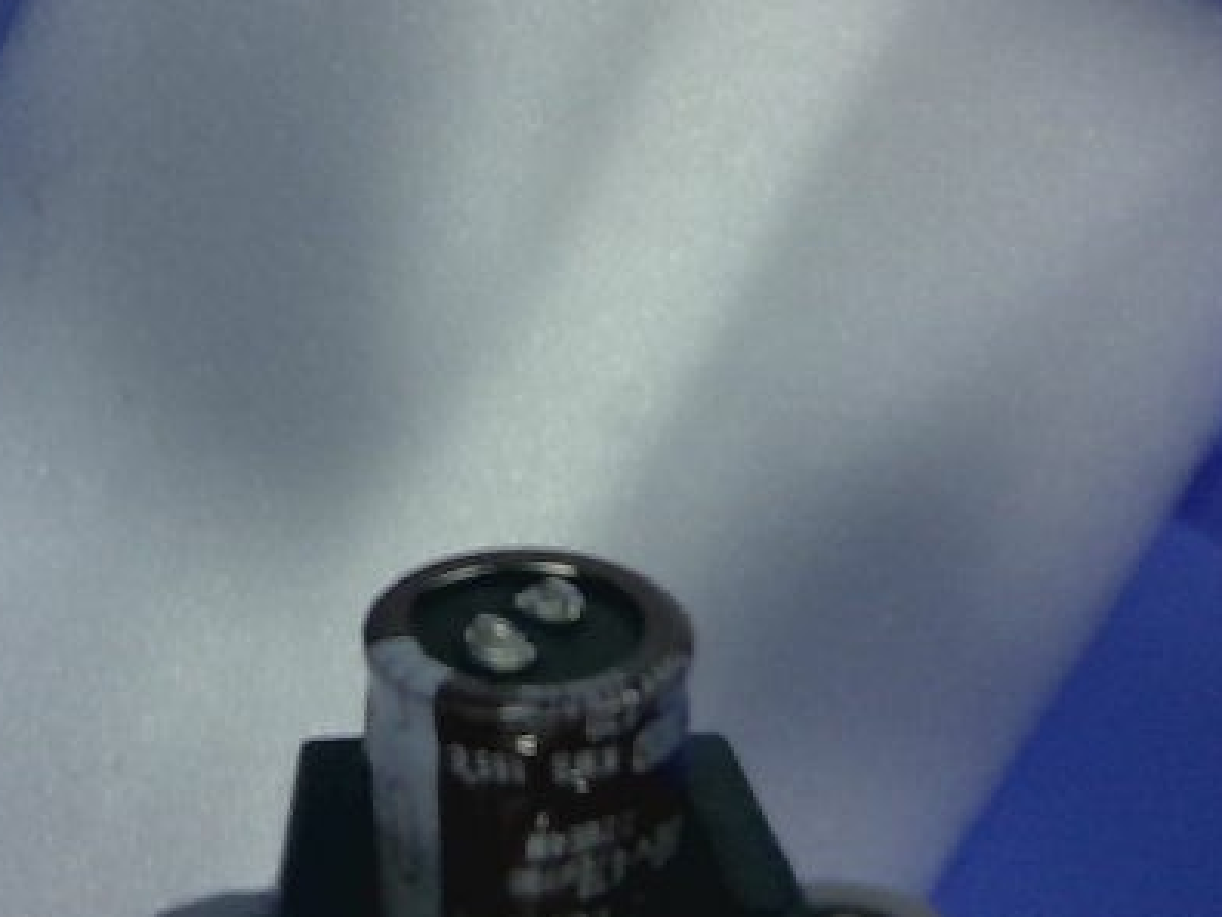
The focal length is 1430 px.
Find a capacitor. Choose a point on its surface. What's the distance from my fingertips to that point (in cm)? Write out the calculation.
Where the fingertips would meet: pixel (513, 823), depth ~ 16.0 cm
Capacitor: pixel (526, 714), depth ~ 12.1 cm
Ahead = object depth - fingertip depth = 12.1 - 16.0 = -3.9 cm
Right of the fingertips ~ -0.2 cm
Down from the fingertips ~ -2.4 cm
Total distance = sqrt(ahead**2 + right**2 + down**2) = sqrt((-3.9)**2 + (-0.2)**2 + (-2.4)**2) = 4.6 cm
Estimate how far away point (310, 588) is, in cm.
23.1
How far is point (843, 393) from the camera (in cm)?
23.0
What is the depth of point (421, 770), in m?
0.12
